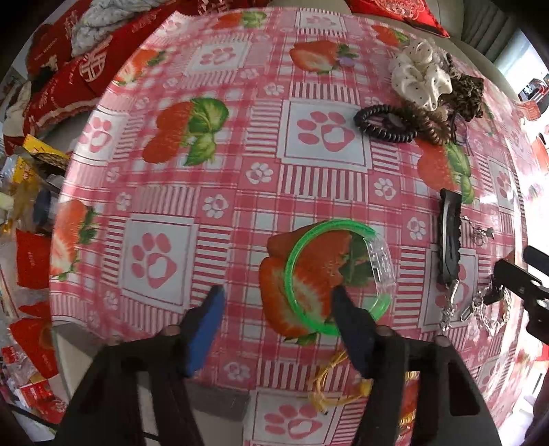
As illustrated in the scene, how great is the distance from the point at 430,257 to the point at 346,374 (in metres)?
0.114

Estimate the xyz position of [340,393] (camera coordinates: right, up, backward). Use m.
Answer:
(0.050, -0.124, -0.126)

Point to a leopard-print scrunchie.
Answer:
(466, 92)

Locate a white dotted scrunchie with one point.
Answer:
[422, 75]

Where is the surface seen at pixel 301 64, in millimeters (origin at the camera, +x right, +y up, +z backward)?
(27, 184, -175)

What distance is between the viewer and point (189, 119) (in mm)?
168

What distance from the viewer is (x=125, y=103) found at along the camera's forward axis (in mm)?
174

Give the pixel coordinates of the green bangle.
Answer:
[289, 271]

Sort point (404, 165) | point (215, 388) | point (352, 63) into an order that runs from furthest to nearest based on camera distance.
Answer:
1. point (352, 63)
2. point (404, 165)
3. point (215, 388)

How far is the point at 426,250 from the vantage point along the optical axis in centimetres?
14.0

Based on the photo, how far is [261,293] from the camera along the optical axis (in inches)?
5.58

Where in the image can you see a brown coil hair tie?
(432, 126)

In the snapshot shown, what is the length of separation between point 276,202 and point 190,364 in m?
0.117

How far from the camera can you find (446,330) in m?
0.126

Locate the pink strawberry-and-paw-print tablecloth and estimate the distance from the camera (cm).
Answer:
(213, 171), 15.7 cm

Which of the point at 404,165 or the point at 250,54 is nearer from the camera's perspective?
the point at 404,165

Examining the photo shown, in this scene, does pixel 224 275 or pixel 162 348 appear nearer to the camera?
pixel 162 348

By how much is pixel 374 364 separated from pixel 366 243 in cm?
9.6

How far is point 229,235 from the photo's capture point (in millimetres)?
149

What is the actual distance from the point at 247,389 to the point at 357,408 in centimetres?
9.3

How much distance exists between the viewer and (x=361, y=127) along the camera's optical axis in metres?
0.152

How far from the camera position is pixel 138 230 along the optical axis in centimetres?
15.3

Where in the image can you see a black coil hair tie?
[384, 124]
